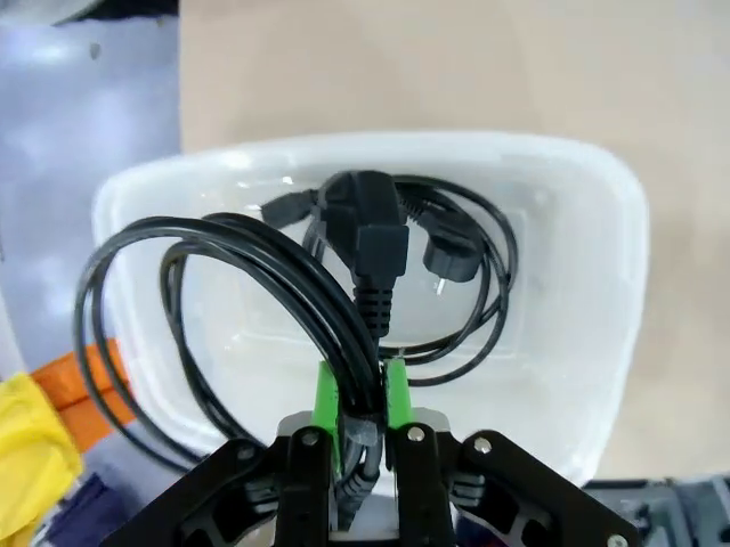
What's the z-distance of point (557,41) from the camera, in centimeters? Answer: 23.0
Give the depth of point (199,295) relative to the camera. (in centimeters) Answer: 34.5
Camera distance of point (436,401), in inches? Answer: 12.4
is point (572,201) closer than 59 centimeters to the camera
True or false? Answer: True
